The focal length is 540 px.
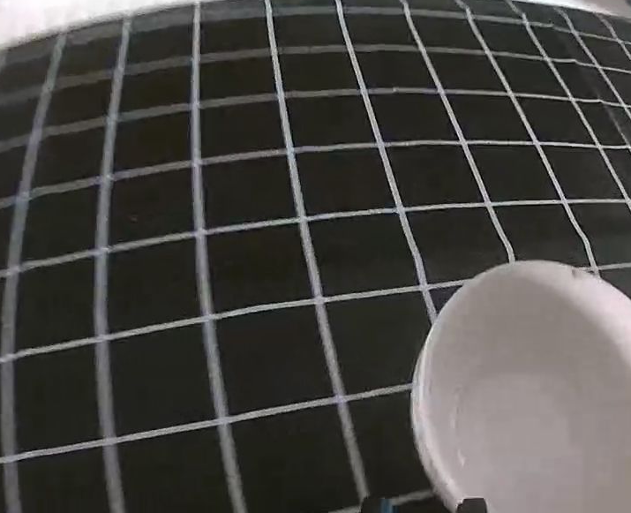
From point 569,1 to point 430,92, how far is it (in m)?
1.331

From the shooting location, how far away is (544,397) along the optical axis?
20.8 centimetres

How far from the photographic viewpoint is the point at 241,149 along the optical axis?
295 millimetres

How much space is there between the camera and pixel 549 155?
31.5 centimetres

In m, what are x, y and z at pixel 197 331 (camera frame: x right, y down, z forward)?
(-0.053, 0.032, 0.236)

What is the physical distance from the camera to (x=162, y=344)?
23.2 cm

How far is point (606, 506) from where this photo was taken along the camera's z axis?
0.164 m

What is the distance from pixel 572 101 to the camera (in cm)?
35.0

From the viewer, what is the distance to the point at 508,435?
0.663 feet

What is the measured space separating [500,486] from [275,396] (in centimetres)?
10.0

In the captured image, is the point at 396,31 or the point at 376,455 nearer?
the point at 376,455

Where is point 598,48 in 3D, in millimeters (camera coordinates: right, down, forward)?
(230, -193, 398)

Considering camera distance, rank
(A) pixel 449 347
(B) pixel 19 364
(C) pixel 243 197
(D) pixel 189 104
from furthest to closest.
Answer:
1. (D) pixel 189 104
2. (C) pixel 243 197
3. (B) pixel 19 364
4. (A) pixel 449 347

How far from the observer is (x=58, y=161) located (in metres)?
0.286

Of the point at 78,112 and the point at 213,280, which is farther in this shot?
the point at 78,112

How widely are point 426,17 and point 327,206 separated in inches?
8.07

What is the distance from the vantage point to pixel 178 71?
32.9cm

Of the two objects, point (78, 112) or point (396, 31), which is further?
point (396, 31)

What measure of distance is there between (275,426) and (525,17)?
38.5 cm

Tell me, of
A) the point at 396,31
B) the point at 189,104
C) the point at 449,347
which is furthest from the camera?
the point at 396,31

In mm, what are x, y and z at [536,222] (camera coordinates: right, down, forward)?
(121, -22, 284)

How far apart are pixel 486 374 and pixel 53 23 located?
1.271 m

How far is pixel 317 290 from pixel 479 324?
8.2 centimetres
